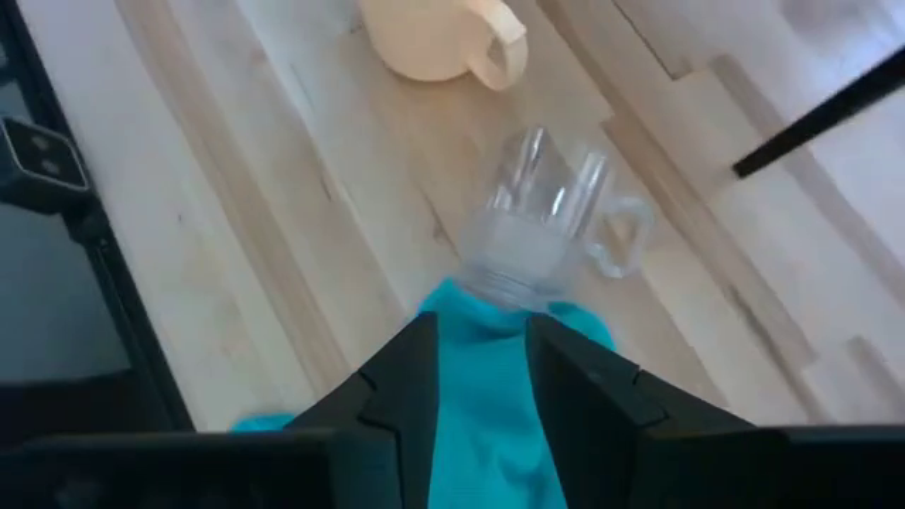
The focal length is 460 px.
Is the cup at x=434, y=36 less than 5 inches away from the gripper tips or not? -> No.
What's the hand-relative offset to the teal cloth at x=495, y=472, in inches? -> Right 0 inches; down 5 inches; forward 3 inches.
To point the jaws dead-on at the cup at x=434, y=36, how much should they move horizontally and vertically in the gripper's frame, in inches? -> Left 1 inch; up 3 inches.
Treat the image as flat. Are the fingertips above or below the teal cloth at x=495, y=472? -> In the image, the fingertips are above the teal cloth at x=495, y=472.
